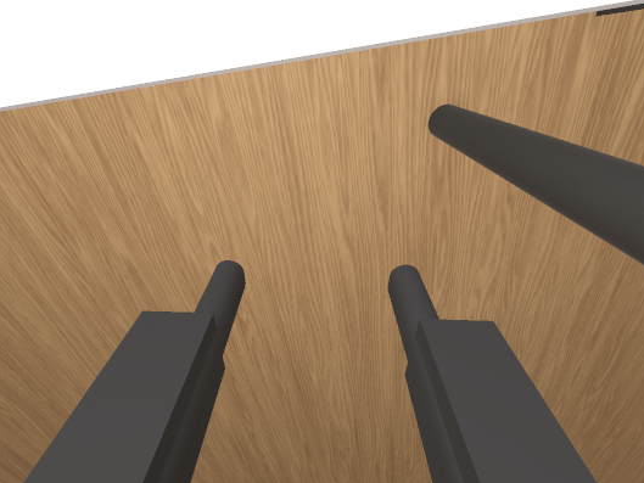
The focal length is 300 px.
From the camera, how far is the spot at pixel (270, 215)? Answer in a sentence. From the viewpoint of this photo, the spot at pixel (270, 215) is 99.2 cm away.
Figure out whether the spot at pixel (208, 125) or the spot at pixel (382, 372) is nearer the camera. Answer in a sentence. Between the spot at pixel (208, 125) and the spot at pixel (382, 372), the nearer to the camera turns out to be the spot at pixel (208, 125).
For the spot at pixel (500, 107) and the spot at pixel (48, 83), which is farther from the camera? Answer in a sentence. From the camera's viewpoint, the farther of the spot at pixel (500, 107) and the spot at pixel (48, 83) is the spot at pixel (500, 107).
Depth reading at the spot at pixel (364, 470)? Answer in a sentence. From the look of it, the spot at pixel (364, 470) is 192.6 cm from the camera.
What depth does the camera see the spot at pixel (391, 127) at? Answer in a sentence. The spot at pixel (391, 127) appears at a camera distance of 86.0 cm.
